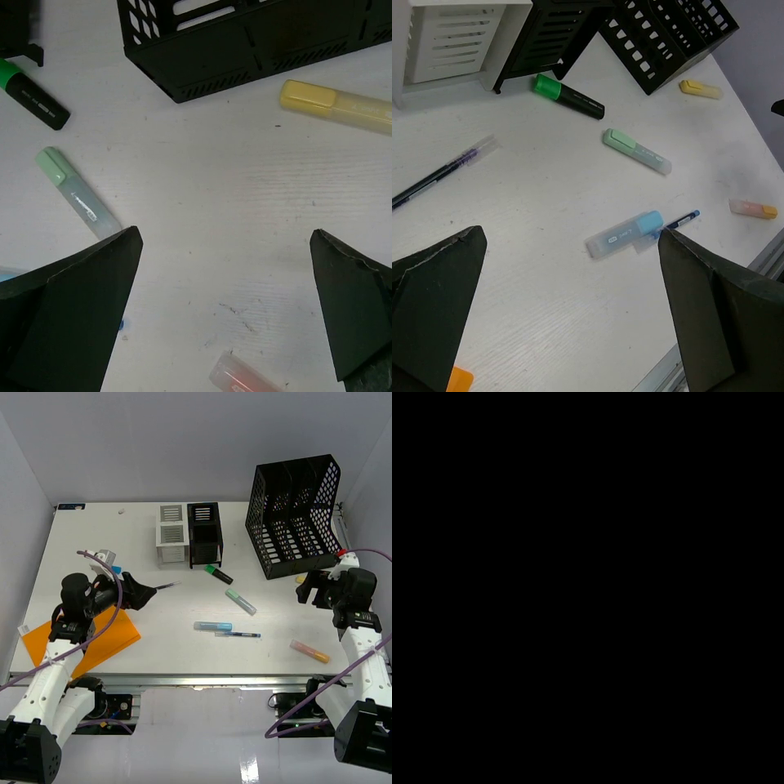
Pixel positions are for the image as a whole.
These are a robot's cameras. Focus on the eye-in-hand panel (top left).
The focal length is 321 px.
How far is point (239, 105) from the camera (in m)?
0.287
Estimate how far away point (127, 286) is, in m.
0.135
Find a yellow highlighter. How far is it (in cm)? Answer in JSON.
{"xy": [354, 109], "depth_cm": 25.2}
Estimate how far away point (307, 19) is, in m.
0.216
